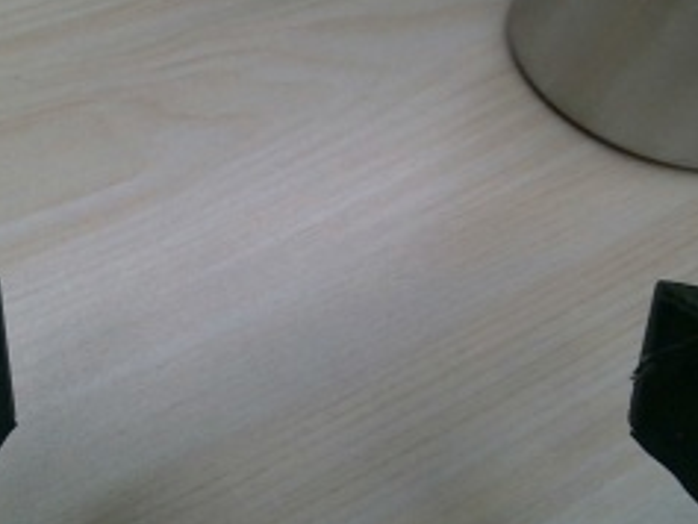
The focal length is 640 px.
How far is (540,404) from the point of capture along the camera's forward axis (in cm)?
13.4

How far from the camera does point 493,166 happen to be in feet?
0.537

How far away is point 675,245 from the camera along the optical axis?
0.158 metres

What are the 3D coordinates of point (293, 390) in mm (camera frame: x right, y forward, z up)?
(-12, 127, -26)

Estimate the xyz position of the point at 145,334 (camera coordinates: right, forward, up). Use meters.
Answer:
(-0.043, 0.129, -0.015)

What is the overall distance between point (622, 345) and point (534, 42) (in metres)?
0.077

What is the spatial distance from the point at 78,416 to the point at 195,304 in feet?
0.108

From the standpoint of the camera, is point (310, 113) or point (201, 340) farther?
point (310, 113)

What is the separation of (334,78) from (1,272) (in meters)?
0.099

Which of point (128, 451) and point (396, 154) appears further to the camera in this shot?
point (396, 154)

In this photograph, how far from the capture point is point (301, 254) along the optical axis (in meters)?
0.144

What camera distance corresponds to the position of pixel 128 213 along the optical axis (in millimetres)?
143

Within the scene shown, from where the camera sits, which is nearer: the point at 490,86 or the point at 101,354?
the point at 101,354

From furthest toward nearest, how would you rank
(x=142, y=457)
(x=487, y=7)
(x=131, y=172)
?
(x=487, y=7), (x=131, y=172), (x=142, y=457)

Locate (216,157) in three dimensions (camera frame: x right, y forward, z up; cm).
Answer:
(-3.3, 15.6, 2.6)

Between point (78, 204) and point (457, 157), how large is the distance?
93 mm

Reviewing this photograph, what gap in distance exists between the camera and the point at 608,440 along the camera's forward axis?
0.432ft

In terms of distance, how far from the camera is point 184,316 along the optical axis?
0.433ft

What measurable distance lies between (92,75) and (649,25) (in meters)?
0.133

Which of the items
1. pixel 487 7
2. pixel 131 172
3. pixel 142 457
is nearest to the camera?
pixel 142 457

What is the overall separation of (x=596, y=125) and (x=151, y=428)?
12.6 cm

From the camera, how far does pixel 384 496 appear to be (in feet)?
0.391

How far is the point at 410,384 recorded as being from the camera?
0.132 metres
